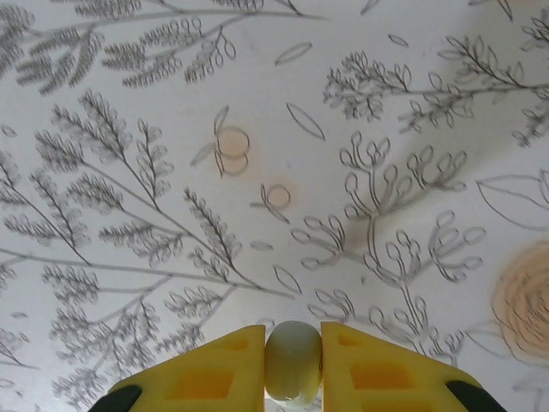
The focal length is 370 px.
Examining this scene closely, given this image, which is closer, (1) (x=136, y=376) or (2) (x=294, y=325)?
(1) (x=136, y=376)

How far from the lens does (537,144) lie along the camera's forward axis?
0.10 metres

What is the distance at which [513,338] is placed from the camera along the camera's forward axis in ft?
0.36

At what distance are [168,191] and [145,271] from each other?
1.06 inches

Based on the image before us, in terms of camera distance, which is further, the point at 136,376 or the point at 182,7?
the point at 182,7

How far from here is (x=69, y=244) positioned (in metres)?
0.12

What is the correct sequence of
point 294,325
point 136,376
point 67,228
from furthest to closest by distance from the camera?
point 67,228 → point 294,325 → point 136,376

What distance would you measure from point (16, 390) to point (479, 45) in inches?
7.24

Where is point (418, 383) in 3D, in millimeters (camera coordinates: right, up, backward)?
(25, -31, -63)

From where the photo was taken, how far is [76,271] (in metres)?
0.12

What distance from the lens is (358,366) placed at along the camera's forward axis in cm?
7.0

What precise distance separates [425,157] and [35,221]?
121mm

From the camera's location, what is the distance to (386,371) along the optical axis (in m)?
0.07

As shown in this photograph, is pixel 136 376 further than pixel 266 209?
No

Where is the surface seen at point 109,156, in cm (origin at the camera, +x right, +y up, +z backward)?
(-4.9, 1.5, -11.2)

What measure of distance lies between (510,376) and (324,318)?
6.1 centimetres

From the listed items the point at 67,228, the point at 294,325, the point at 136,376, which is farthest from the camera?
the point at 67,228

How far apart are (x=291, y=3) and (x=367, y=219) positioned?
0.208ft

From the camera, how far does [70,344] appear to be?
0.411 ft

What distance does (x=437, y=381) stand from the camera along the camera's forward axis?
0.06 metres

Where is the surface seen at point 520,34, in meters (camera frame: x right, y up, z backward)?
(0.065, 0.045, -0.094)

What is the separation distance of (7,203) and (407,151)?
124mm

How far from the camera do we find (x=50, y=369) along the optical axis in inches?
5.04
